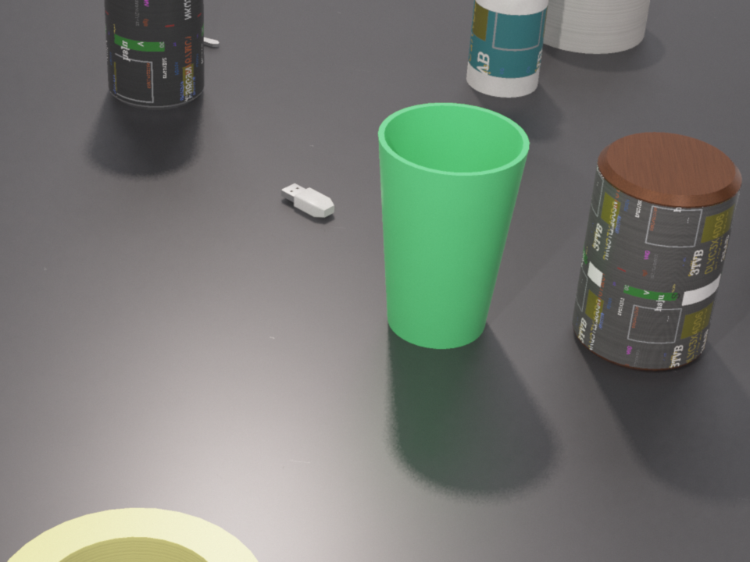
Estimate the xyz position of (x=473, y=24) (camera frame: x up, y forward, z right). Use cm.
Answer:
(18.1, 105.8, 7.0)

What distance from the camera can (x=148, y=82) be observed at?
1006mm

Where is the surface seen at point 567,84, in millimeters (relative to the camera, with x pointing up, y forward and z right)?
(143, 1090, 140)

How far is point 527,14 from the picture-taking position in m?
1.034

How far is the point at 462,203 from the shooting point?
2.462 feet

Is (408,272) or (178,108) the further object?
(178,108)

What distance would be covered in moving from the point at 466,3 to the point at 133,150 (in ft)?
1.154

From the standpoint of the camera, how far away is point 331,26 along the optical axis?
45.31 inches

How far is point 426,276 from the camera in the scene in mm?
782

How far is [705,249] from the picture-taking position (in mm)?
763

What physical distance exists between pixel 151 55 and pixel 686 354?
0.414 metres

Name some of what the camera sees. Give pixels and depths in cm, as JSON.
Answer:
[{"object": "plug", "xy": [308, 200], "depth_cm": 91.7}, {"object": "can", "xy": [655, 250], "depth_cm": 75.9}]

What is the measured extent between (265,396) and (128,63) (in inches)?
12.91

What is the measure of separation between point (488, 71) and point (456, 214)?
1.079 ft

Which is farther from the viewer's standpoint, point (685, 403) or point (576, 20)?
point (576, 20)

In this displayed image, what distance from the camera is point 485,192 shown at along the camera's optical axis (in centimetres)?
75.0

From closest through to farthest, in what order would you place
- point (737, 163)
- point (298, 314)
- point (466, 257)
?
point (466, 257) → point (298, 314) → point (737, 163)

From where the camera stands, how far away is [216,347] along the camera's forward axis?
31.58 inches
